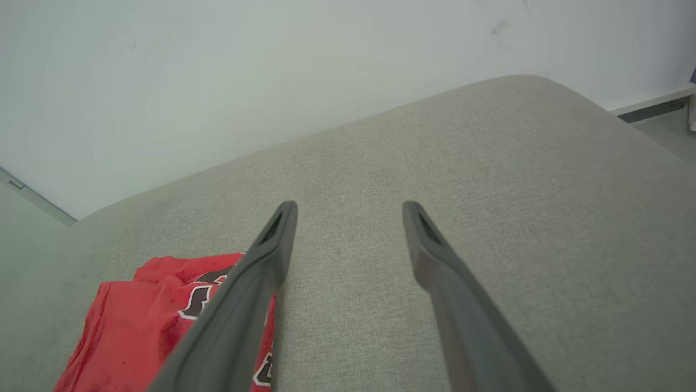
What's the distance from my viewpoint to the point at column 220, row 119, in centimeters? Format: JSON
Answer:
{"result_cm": 66.4}
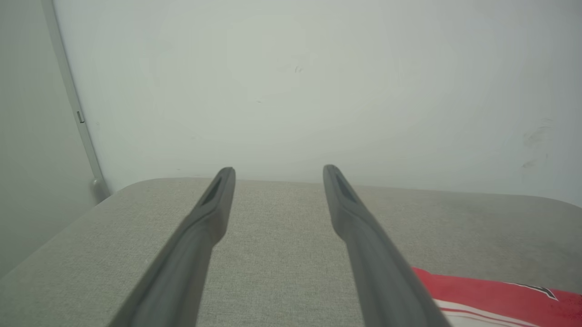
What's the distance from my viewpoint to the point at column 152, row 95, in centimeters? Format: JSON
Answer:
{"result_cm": 65.0}
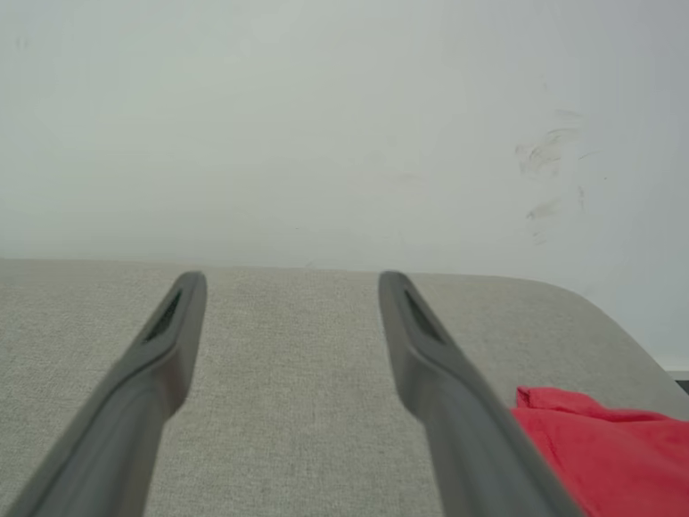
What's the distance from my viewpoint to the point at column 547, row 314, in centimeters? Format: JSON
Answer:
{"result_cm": 48.4}
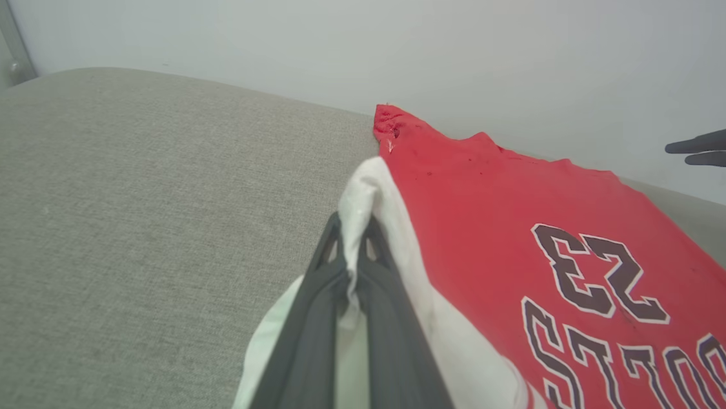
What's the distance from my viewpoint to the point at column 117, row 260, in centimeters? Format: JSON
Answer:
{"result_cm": 17.6}
